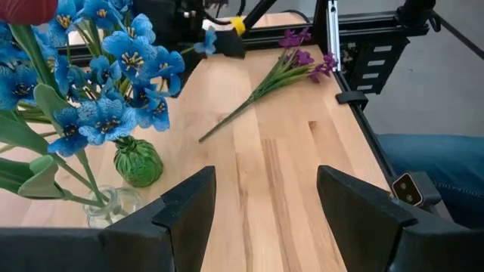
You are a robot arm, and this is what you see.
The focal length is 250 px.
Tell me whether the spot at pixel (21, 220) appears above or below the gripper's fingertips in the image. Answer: The spot at pixel (21, 220) appears below the gripper's fingertips in the image.
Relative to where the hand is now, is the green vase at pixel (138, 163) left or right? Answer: The answer is left.
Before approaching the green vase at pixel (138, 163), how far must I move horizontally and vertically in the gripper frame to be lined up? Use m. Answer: Move 0.168 m left and 0.104 m down.
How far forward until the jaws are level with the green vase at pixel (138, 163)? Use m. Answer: 0.233 m.
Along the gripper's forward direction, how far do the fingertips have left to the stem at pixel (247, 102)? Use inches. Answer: Still 15.4 in.
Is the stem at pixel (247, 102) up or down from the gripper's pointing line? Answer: It's down.
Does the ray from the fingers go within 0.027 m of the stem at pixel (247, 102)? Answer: Nope.
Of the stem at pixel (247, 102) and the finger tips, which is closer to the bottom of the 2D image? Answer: The finger tips are closer to the bottom edge than the stem at pixel (247, 102).
